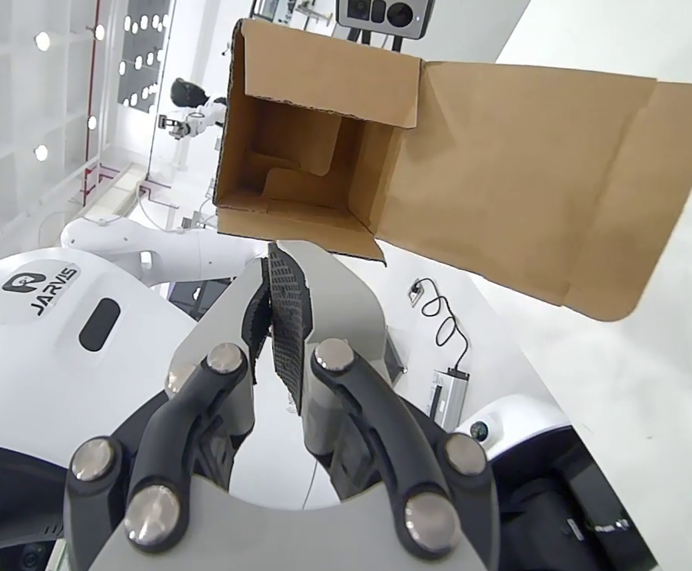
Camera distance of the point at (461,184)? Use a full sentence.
The range from the camera to the point at (461,184) is 0.153 metres.

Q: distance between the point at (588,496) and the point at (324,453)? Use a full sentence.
Between the point at (588,496) and the point at (324,453), the distance is 0.946 metres.

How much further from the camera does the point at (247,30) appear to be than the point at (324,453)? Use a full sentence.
The distance from the camera to the point at (247,30) exceeds that to the point at (324,453) by 0.045 metres.

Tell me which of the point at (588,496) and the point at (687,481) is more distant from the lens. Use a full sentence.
Seen from the camera, of the point at (588,496) and the point at (687,481) the further one is the point at (588,496).

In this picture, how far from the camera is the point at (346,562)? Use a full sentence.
The point at (346,562) lies at roughly 0.055 metres from the camera.

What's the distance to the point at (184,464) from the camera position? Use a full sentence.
From the viewpoint of this photo, the point at (184,464) is 0.065 metres away.

